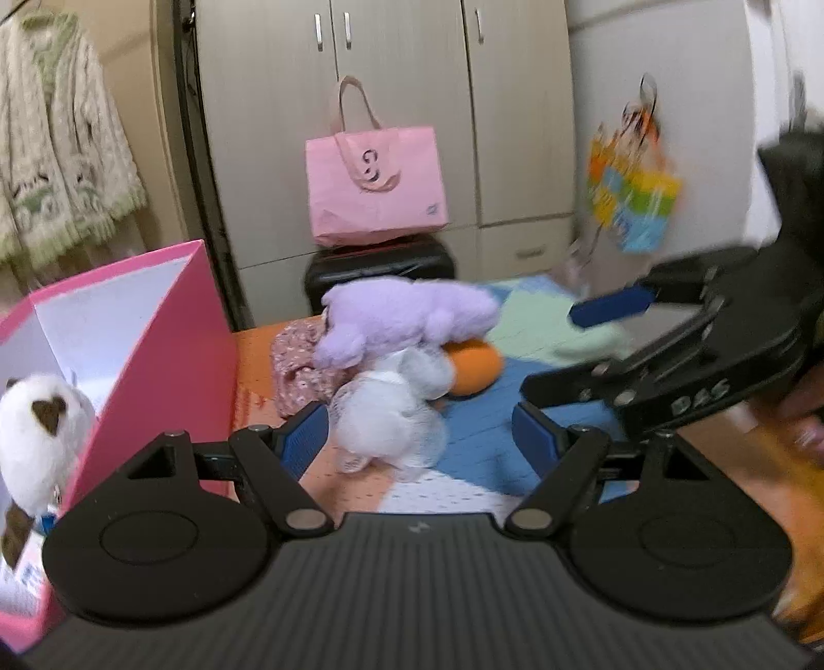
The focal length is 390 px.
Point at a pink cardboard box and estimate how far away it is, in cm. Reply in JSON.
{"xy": [144, 338], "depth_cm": 13.3}
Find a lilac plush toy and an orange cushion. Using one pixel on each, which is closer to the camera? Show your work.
Lilac plush toy: pixel (381, 315), depth ≈ 20.1 cm
Orange cushion: pixel (479, 364), depth ≈ 23.2 cm
Compare the depths: 20.1 < 23.2
Answer: lilac plush toy
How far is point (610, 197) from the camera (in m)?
0.80
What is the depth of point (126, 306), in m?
0.25
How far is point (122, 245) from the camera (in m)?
0.84
